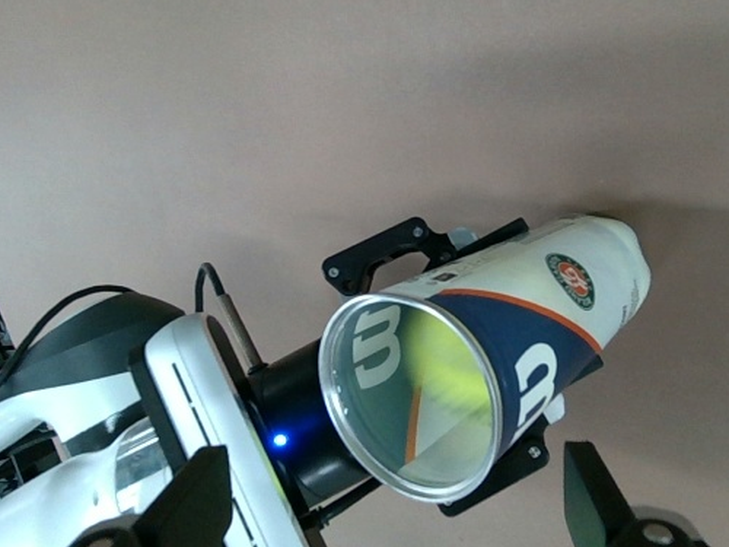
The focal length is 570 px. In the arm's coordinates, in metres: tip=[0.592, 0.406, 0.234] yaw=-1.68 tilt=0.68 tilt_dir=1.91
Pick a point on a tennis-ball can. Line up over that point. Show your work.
Tennis-ball can: pixel (442, 362)
Spot straight below the gripper: (619, 243)
Error right in the image ≈ -0.025 m
Error up in the image ≈ -0.011 m
Image right, in the arm's axes = (cos(yaw), sin(yaw)) = (cos(-1.68), sin(-1.68)) = (-0.109, -0.994)
Image up, in the arm's axes = (-sin(yaw), cos(yaw)) = (0.994, -0.109)
Move = error right × image right + error up × image up = -0.025 × (-0.109, -0.994) + (-0.011) × (0.994, -0.109) = (-0.008, 0.026) m
New position = tip + move = (0.592, 0.406) + (-0.008, 0.026) = (0.584, 0.432) m
Length of the move = √((-0.008)² + 0.026²) = 0.027 m
Lined up before moving (within 0.02 m)? 0.027 ≥ 0.02, so no
